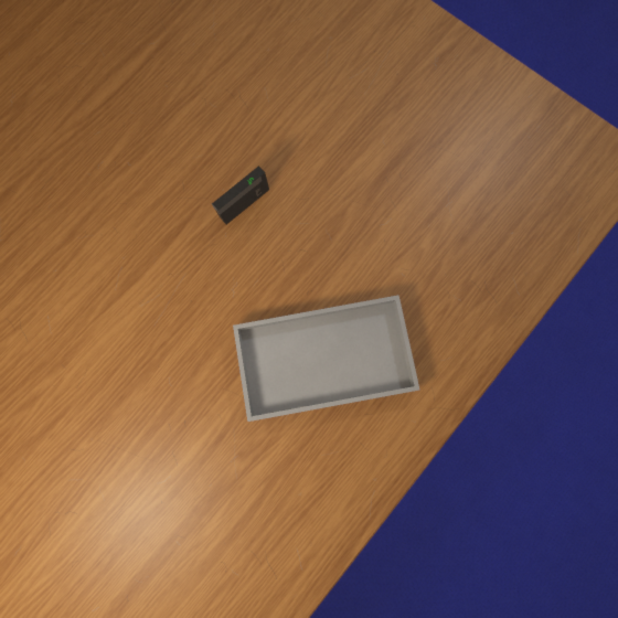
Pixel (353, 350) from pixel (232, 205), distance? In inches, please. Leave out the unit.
7.6
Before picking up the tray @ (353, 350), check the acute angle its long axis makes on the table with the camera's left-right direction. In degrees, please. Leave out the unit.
10
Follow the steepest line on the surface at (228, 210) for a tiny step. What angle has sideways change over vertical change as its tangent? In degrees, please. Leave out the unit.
1
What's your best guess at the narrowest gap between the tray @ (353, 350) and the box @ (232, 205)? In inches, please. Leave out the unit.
4.4
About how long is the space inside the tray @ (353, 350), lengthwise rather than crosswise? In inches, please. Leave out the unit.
6.3
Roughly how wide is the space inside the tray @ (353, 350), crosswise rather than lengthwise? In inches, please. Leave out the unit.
3.4
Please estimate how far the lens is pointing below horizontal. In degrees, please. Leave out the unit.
81
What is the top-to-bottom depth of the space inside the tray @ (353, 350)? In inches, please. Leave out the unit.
0.6
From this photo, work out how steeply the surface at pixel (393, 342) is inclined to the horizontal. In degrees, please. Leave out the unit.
0
